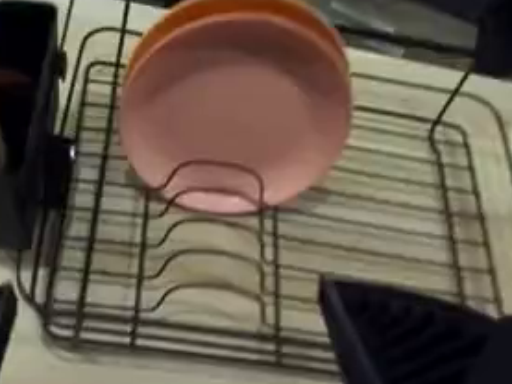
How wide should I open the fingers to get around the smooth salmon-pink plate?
17.2 cm.

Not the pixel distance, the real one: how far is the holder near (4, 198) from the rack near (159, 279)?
15.8 cm.

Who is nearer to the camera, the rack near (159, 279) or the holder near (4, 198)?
The holder.

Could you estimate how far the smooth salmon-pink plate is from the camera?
50.7 cm.

